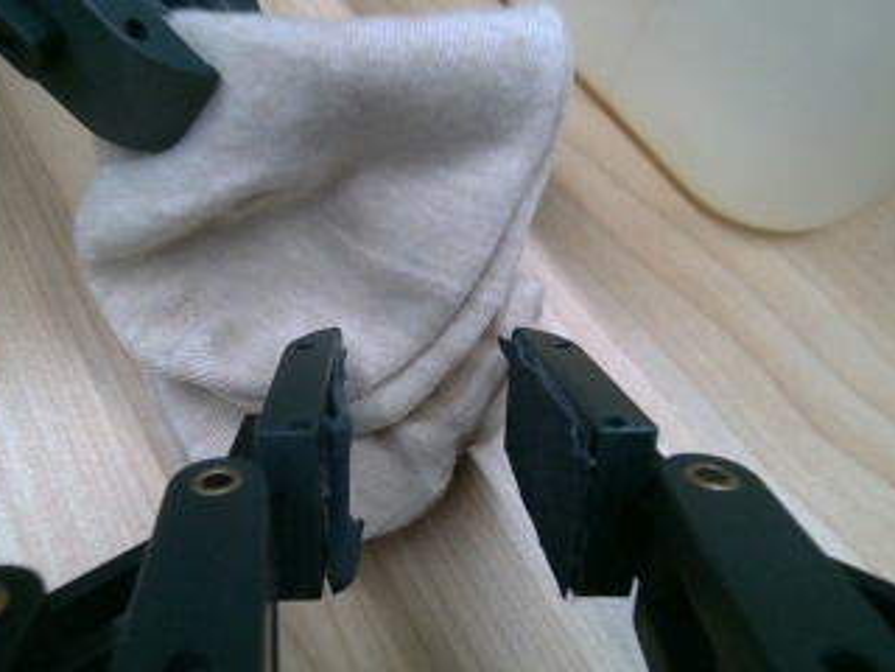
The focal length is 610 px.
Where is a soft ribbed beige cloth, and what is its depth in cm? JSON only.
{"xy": [331, 211], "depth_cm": 9.1}
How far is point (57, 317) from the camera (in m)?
0.127
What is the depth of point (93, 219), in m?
0.086
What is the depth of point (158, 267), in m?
0.090
